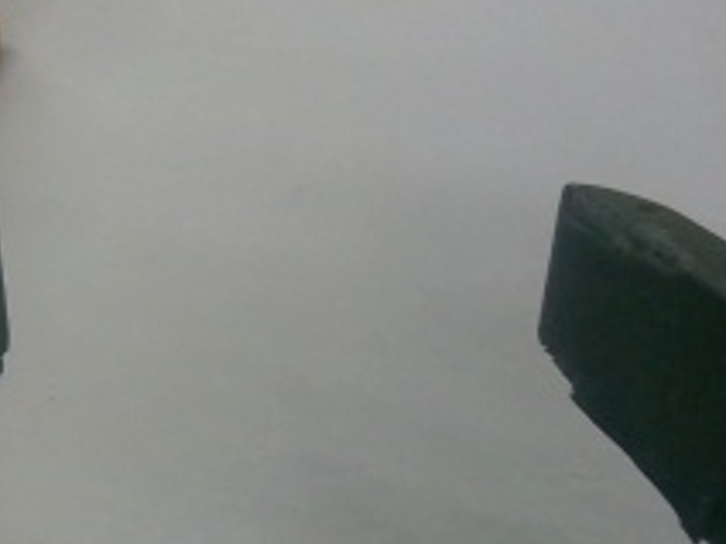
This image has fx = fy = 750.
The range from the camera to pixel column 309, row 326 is 17.3 centimeters.
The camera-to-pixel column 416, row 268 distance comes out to 18.2 centimeters.
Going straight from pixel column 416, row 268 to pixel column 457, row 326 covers 1.8 centimeters.
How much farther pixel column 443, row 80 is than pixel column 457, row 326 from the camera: 4.7 centimeters.
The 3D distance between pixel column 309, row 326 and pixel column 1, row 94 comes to 14.2 centimeters.
